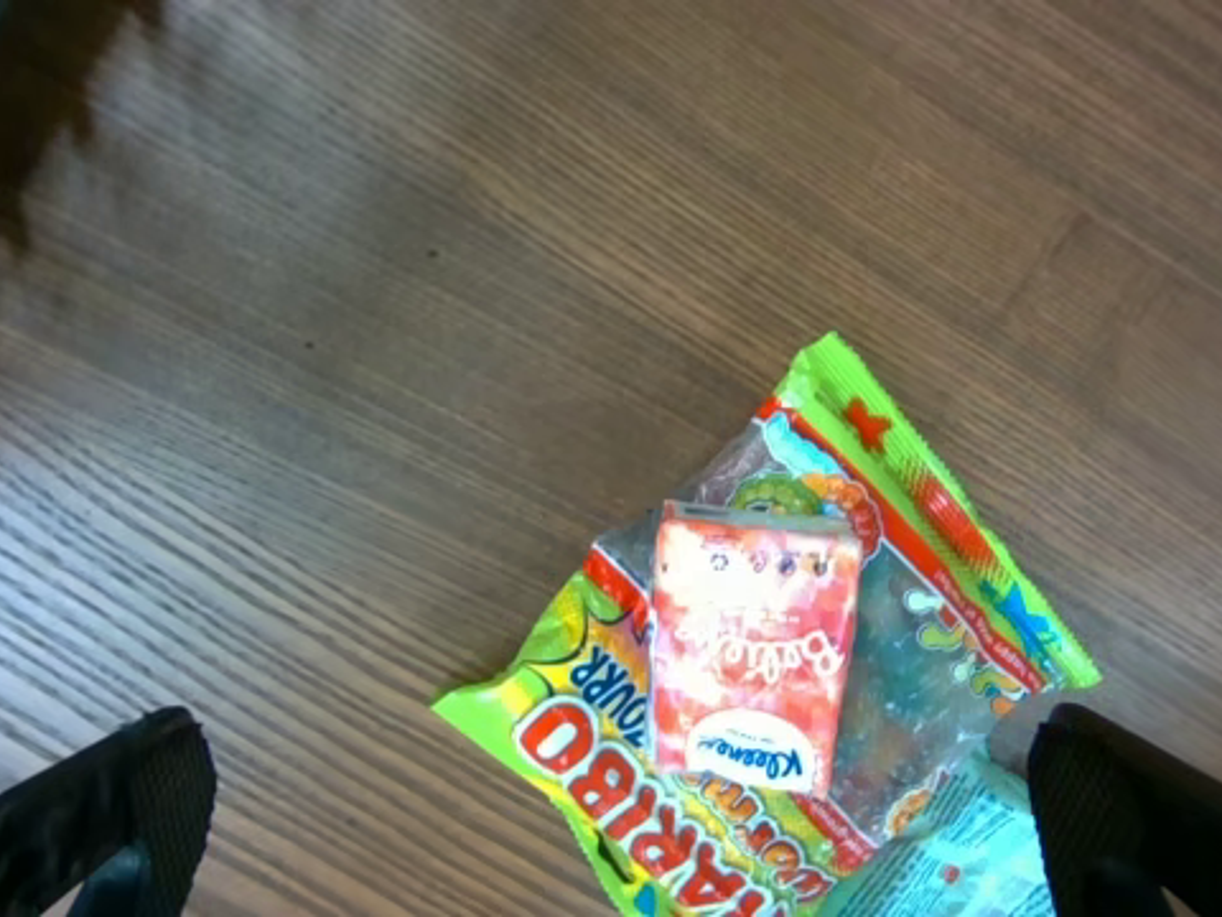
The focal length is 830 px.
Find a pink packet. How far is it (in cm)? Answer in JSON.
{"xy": [757, 571], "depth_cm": 20.8}
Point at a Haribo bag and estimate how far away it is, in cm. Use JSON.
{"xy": [706, 844], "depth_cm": 24.9}
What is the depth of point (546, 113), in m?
0.241
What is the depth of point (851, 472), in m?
0.233
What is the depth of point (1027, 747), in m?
0.283
